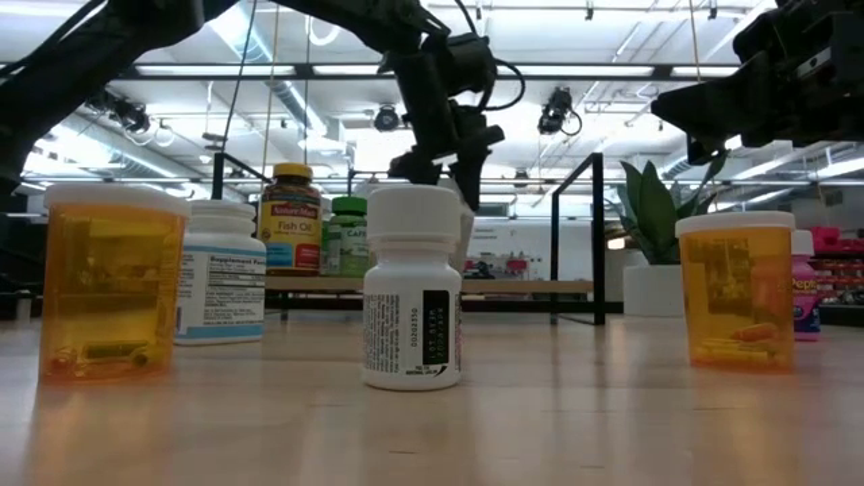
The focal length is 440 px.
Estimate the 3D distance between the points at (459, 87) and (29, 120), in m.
0.453
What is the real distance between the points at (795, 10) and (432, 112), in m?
0.355
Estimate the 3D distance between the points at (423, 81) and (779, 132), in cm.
36.7
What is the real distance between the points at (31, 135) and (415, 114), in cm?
39.0
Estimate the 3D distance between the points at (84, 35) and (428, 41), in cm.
36.6
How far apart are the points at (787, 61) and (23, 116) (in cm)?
65.7
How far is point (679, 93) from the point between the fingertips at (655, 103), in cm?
2.0
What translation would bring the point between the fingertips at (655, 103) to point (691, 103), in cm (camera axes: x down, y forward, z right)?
0.6, -1.8, 2.2
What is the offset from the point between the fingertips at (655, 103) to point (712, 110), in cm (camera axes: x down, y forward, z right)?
1.3, -2.3, 3.5
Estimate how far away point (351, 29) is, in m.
0.549
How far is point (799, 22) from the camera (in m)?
0.353
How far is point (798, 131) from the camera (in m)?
0.370
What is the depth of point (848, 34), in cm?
29.2
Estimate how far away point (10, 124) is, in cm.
39.0
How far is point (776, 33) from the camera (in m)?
0.368
